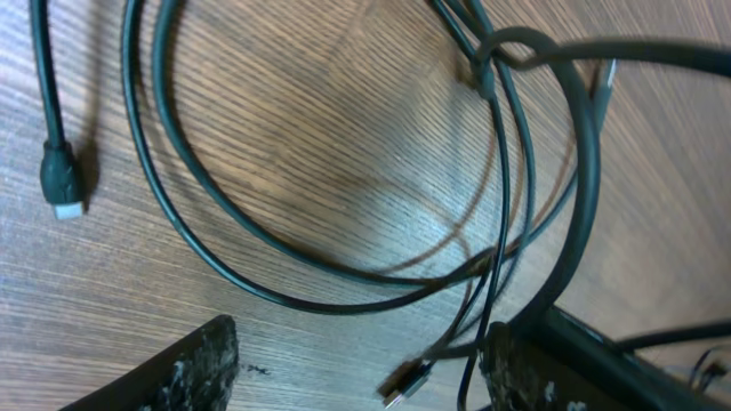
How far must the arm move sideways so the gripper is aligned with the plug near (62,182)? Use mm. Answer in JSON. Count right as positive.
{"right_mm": -92}
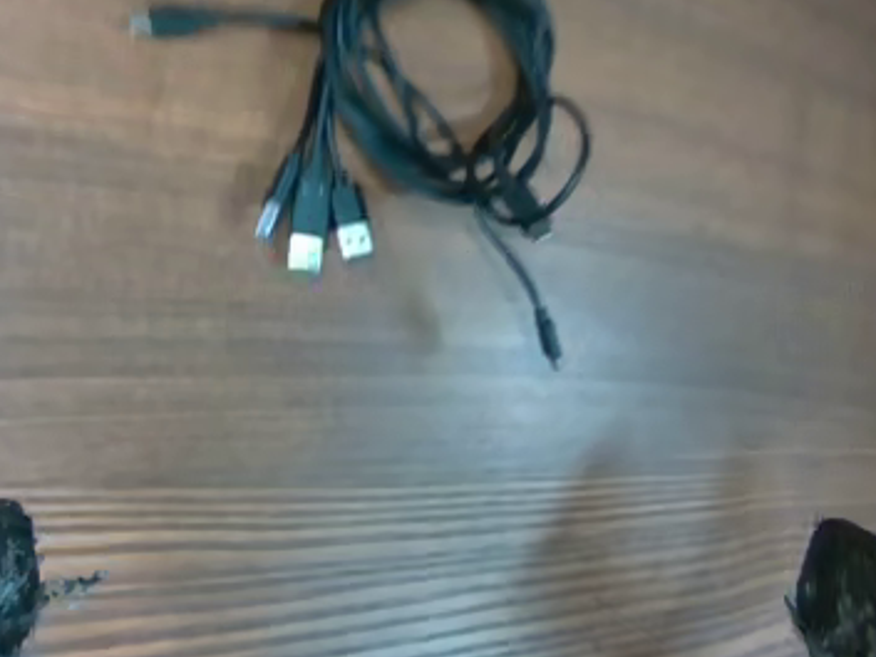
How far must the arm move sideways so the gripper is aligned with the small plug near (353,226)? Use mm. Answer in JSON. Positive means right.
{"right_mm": -29}
